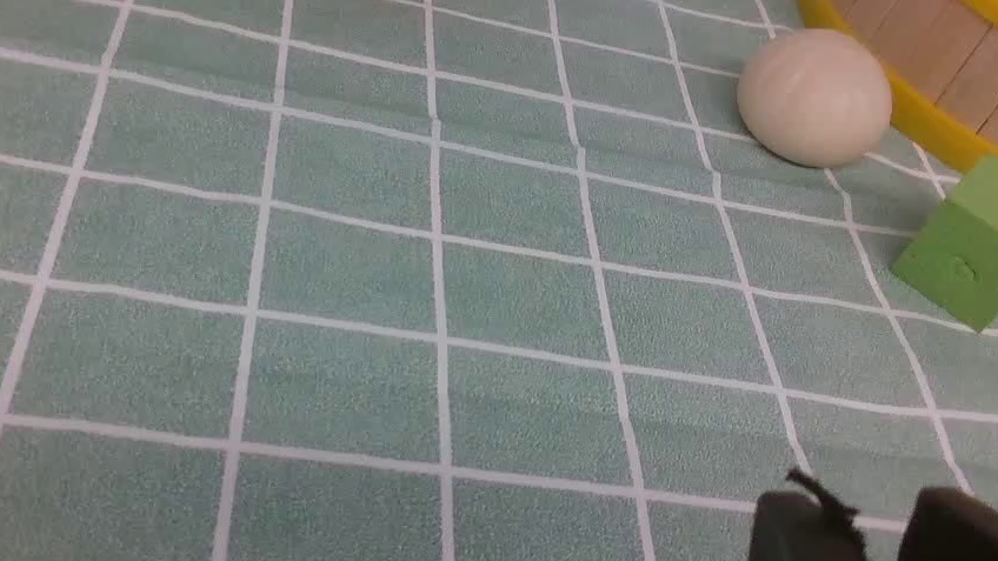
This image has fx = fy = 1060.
<question>Looking at the off-white bun, how wide is it? Roughly is fine.</question>
<answer>~0.05 m</answer>
